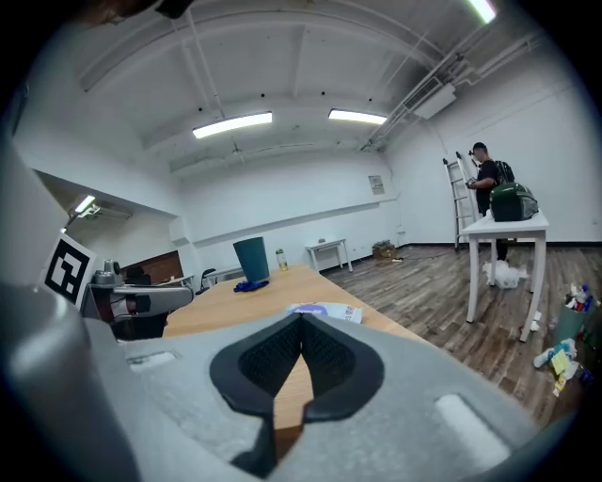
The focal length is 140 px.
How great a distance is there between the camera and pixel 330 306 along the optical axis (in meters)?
0.30

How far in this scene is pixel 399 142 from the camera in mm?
2937

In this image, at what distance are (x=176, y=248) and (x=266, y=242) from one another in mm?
2124

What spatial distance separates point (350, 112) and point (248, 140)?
207.8 centimetres

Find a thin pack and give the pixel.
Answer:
[325, 313]

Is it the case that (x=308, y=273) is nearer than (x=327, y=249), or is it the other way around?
(x=308, y=273)

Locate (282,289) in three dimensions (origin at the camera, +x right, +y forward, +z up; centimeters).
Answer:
(-9.3, 61.9, -21.7)

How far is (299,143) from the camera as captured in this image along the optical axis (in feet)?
9.26

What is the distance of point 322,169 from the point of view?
10.714ft

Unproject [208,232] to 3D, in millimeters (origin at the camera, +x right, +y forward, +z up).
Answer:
(-2084, 2773, 206)

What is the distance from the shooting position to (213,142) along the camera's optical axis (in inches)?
87.61

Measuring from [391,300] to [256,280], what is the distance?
149.5 centimetres

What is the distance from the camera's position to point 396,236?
11.998ft

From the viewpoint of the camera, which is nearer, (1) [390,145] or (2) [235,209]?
(2) [235,209]

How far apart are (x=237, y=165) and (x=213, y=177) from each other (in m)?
0.61

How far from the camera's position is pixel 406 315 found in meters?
1.07

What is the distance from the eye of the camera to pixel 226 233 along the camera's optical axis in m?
2.86

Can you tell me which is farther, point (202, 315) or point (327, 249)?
point (327, 249)
